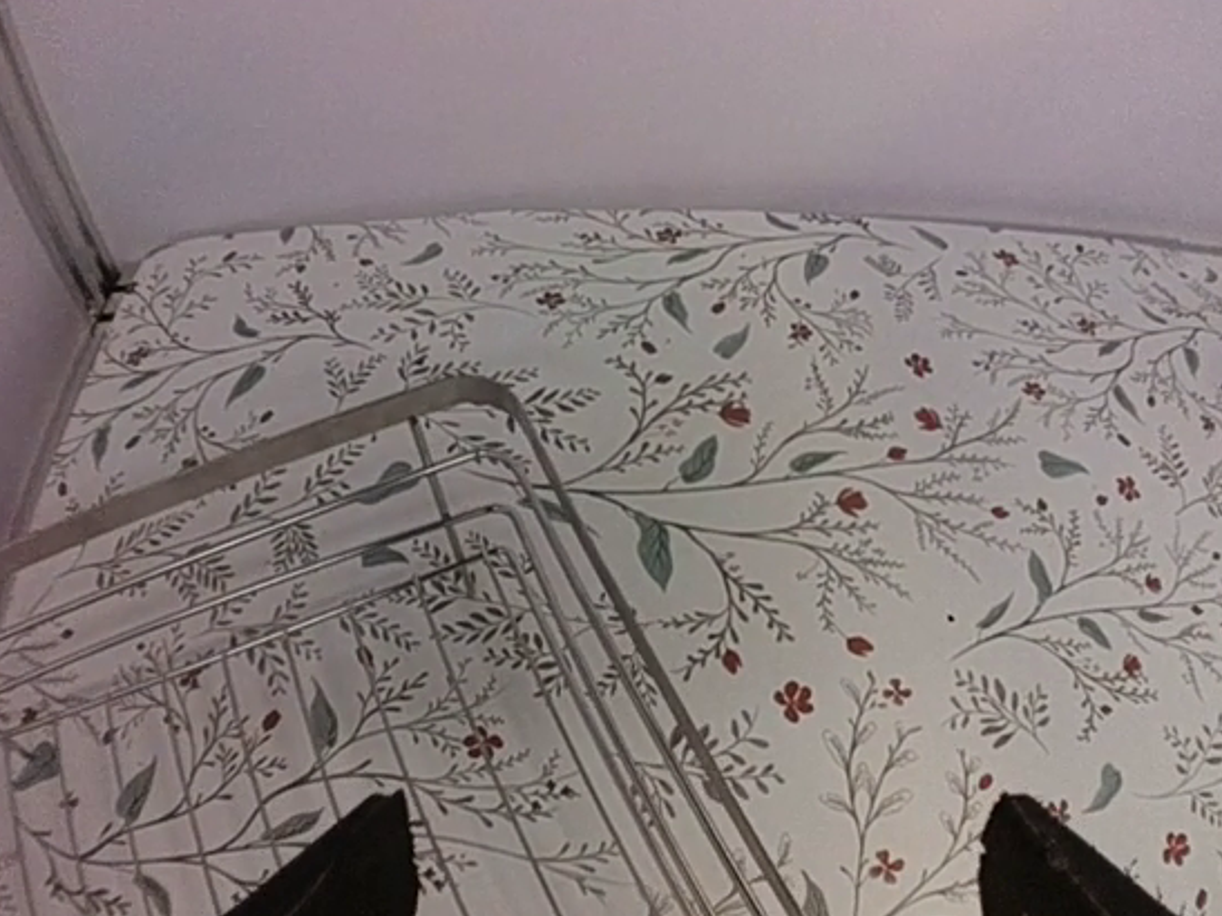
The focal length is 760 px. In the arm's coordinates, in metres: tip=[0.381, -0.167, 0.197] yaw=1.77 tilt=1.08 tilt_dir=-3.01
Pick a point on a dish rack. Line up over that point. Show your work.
Dish rack: pixel (363, 602)
Spot straight below the gripper: (638, 901)
Offset right in the image ~ -0.124 m
Offset up in the image ~ 0.117 m
Image right, in the arm's axes = (cos(yaw), sin(yaw)) = (cos(1.77), sin(1.77)) = (-0.198, 0.980)
Image up, in the arm's axes = (-sin(yaw), cos(yaw)) = (-0.980, -0.198)
Move = offset right * image right + offset up * image up = -0.124 * (-0.198, 0.980) + 0.117 * (-0.980, -0.198) = (-0.090, -0.145) m
New position = tip + move = (0.381, -0.167) + (-0.090, -0.145) = (0.291, -0.312) m
Distance to move = sqrt((-0.090)**2 + (-0.145)**2) = 0.171 m
Lined up to begin with (within 0.02 m)? 0.171 >= 0.02, so no
